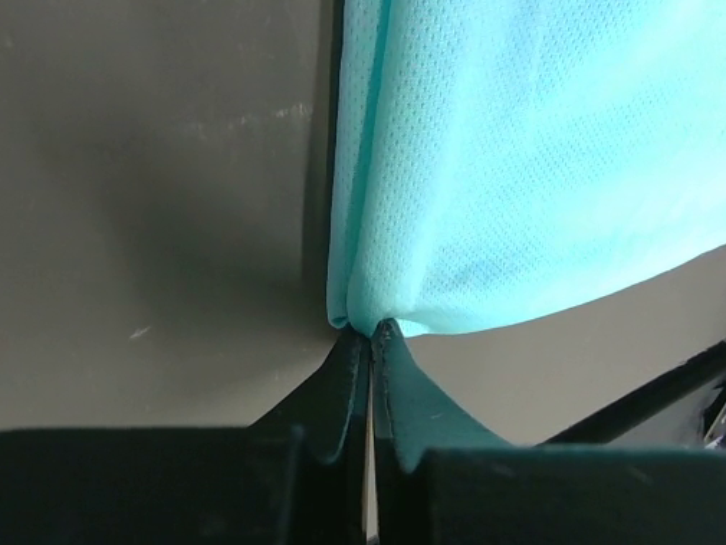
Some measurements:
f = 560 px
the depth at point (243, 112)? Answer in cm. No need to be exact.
10

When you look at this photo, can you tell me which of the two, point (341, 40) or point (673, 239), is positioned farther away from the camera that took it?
point (673, 239)

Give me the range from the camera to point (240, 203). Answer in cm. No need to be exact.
11

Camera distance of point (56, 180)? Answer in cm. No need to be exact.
9

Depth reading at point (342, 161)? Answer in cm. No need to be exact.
11

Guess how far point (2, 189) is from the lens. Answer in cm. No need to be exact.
9

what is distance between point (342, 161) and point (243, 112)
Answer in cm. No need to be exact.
2

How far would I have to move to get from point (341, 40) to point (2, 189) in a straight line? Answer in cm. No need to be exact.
6

